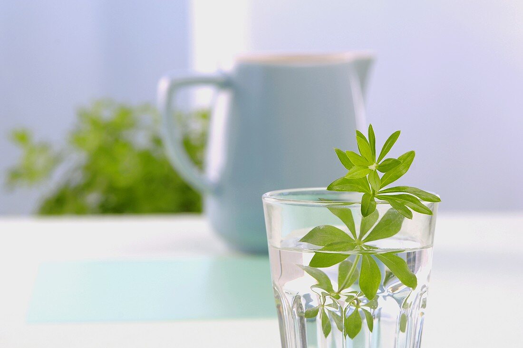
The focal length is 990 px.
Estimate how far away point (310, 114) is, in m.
0.764
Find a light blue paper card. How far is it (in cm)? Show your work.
Position in the image: (152, 290)
Opposite edges: (33, 294), (270, 285)
Size in pixels = sqrt((270 - 33)^2 + (294 - 285)^2) = 237 px
Real size ≈ 16.3 cm
Distance from the camera = focal length * real size / size in pixels = 990 * 16.3 / 237 = 68.1 cm
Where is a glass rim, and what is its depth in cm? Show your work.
Position in the image: (319, 203)
Opposite edges: (261, 196), (437, 203)
Size in pixels = sqrt((437 - 261)^2 + (203 - 196)^2) = 176 px
Real size ≈ 8.4 cm
Distance from the camera = focal length * real size / size in pixels = 990 * 8.4 / 176 = 47.2 cm
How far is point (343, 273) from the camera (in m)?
0.460
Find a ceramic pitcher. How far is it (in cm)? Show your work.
Position in the image: (268, 134)
Opposite edges: (199, 190), (367, 54)
Size in pixels = sqrt((367 - 199)^2 + (190 - 54)^2) = 216 px
Real size ≈ 16.8 cm
Distance from the camera = focal length * real size / size in pixels = 990 * 16.8 / 216 = 77.0 cm
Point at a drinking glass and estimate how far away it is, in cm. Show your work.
Position in the image: (347, 270)
Opposite edges: (264, 210), (422, 320)
Size in pixels = sqrt((422 - 264)^2 + (320 - 210)^2) = 193 px
Real size ≈ 9.0 cm
Distance from the camera = focal length * real size / size in pixels = 990 * 9.0 / 193 = 46.2 cm
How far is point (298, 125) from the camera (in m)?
0.763
